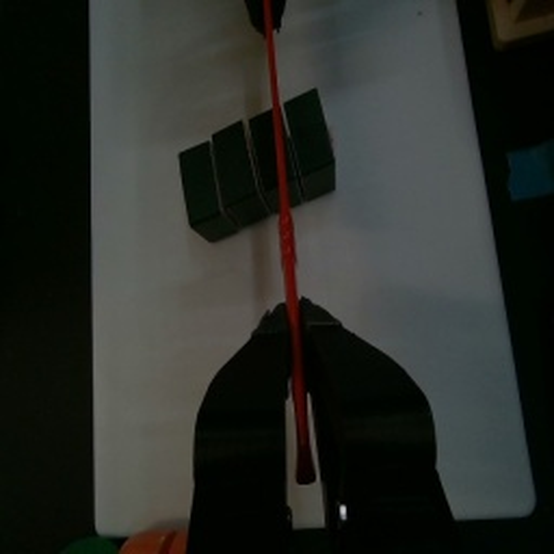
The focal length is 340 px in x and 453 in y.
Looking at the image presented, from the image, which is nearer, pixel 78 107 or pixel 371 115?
pixel 371 115

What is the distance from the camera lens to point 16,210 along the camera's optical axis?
25.8 cm

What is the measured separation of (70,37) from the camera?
10.65 inches

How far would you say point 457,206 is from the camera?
0.199 metres

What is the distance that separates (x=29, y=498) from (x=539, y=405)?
0.315 metres

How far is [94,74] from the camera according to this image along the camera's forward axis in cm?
26.1

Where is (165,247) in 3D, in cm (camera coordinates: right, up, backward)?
(-7.7, 1.5, -23.0)

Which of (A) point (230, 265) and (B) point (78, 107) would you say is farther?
(B) point (78, 107)

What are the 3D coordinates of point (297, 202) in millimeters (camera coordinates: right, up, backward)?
(11, 35, -212)

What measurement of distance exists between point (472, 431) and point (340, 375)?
0.462ft

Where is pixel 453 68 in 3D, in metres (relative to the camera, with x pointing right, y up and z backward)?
(0.110, 0.099, -0.211)

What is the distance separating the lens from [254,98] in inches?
9.17

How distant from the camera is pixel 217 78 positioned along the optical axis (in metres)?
0.240

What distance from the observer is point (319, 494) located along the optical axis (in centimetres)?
19.2

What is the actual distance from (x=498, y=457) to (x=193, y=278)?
19.3 centimetres

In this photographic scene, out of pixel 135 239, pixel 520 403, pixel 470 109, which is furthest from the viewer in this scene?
pixel 135 239

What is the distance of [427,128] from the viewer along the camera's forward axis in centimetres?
20.9

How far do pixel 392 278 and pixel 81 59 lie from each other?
26.7 cm

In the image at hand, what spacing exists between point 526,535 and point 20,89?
0.412m

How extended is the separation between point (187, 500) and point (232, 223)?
130 mm

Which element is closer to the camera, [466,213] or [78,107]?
[466,213]

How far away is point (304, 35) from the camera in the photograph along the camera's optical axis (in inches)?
9.16

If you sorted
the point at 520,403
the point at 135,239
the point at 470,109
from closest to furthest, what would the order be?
the point at 520,403 < the point at 470,109 < the point at 135,239
